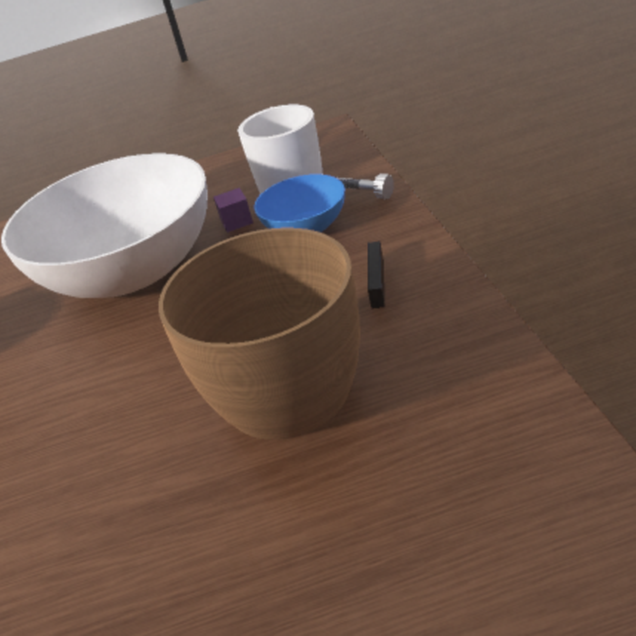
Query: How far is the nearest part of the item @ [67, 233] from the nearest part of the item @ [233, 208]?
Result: 1.8 centimetres.
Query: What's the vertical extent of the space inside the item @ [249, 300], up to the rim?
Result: 9.4 centimetres.
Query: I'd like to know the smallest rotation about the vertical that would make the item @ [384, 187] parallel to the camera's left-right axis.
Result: 31 deg.
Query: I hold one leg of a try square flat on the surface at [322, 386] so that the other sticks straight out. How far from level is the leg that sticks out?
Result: 10 deg.
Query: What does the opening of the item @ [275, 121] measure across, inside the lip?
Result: 6.9 centimetres.
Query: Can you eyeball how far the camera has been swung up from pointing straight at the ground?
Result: 53 deg.
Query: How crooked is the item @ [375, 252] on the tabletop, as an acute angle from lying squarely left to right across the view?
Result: 87 deg.
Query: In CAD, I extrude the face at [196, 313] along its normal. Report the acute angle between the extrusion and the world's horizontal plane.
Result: 5 deg.
